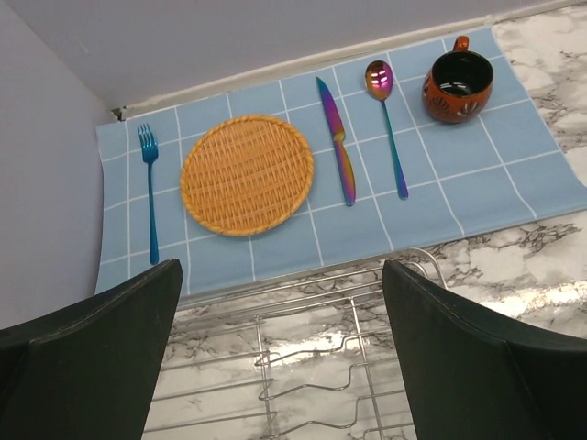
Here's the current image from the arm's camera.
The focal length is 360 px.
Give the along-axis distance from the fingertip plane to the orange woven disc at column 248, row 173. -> 0.281 metres
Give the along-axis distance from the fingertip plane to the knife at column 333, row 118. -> 0.354 metres
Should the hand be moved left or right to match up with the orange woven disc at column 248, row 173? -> Left
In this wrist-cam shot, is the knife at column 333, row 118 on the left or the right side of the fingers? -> Right
